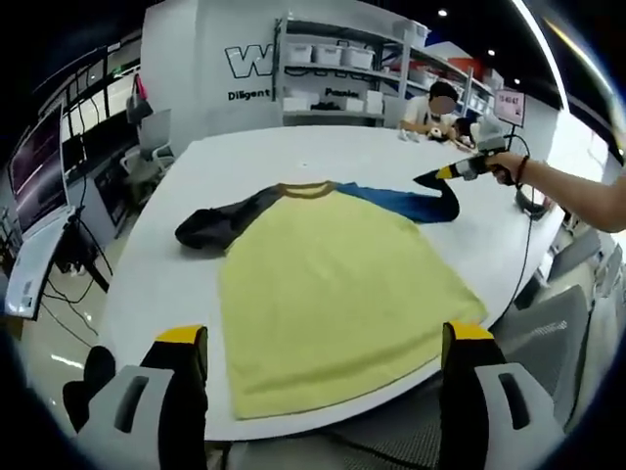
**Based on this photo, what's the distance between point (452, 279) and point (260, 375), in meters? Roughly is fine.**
0.32 m

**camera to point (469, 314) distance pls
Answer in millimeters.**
235 mm

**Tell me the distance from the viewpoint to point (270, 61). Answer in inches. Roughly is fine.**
74 in

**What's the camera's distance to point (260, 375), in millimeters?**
180 mm

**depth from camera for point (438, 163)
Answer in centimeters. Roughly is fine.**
76 cm

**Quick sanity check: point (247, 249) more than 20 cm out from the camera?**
Yes

